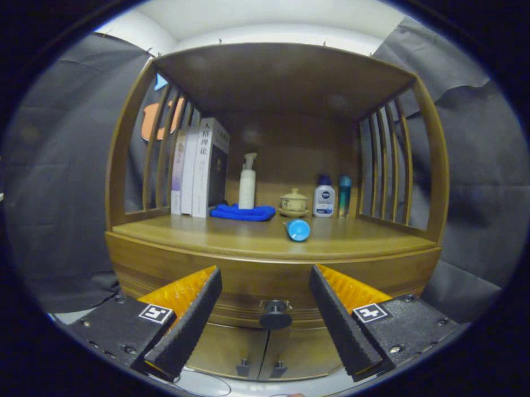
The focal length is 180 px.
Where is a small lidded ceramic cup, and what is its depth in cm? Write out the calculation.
Location: (294, 203)
Edges: (280, 202), (307, 202)
Size in pixels = 307 - 280 = 27 px
True size ≈ 7.4 cm
Depth = focal length · true size / size in pixels = 180 · 7.4 / 27 = 49.3 cm
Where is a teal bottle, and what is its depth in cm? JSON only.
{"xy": [344, 195], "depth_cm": 51.3}
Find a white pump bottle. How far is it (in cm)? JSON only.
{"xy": [247, 182], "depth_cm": 49.8}
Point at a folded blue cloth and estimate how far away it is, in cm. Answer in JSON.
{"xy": [243, 212], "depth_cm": 42.1}
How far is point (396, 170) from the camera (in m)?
0.339
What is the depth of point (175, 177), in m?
0.399
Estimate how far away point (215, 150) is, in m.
0.436
